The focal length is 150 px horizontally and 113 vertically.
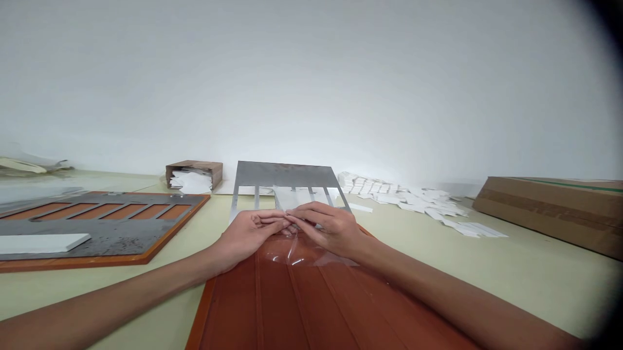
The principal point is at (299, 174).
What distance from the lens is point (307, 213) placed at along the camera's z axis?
223 mm

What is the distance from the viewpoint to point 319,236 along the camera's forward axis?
221 millimetres

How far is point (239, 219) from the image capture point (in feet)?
0.75

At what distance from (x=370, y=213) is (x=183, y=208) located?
1.736 feet

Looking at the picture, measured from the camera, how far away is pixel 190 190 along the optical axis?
484mm

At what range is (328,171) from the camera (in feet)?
1.57

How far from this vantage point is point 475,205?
623 mm

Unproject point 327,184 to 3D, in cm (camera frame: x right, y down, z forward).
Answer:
(8.0, 3.7, 44.0)

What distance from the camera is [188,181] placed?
0.51m

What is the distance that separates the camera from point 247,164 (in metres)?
0.41

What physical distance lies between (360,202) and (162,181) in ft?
2.34

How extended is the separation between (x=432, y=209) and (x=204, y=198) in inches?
30.19

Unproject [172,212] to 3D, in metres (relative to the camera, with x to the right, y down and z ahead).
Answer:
(-0.283, 0.114, 0.343)

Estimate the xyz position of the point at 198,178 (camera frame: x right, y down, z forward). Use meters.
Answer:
(-0.356, 0.016, 0.543)

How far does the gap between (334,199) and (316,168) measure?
139 millimetres

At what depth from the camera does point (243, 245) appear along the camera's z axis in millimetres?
197
